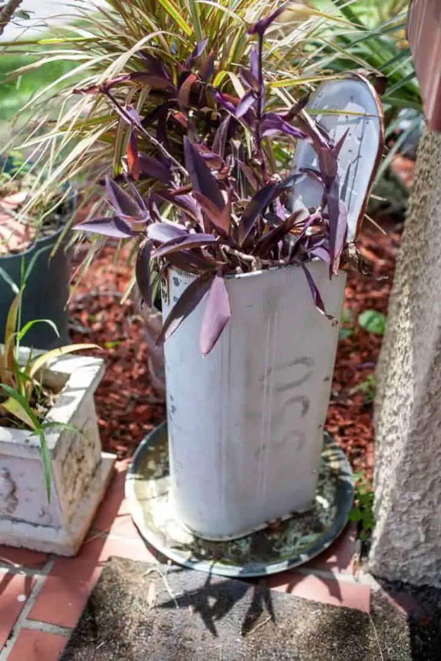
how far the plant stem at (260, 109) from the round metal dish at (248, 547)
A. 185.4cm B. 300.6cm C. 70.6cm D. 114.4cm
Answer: C
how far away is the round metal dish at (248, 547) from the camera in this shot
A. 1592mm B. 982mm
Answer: A
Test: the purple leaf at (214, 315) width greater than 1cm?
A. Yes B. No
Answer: A
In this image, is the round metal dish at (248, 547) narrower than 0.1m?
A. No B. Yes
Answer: A
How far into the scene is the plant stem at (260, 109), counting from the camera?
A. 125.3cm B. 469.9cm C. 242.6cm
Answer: A
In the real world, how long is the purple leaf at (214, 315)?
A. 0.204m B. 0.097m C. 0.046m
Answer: B
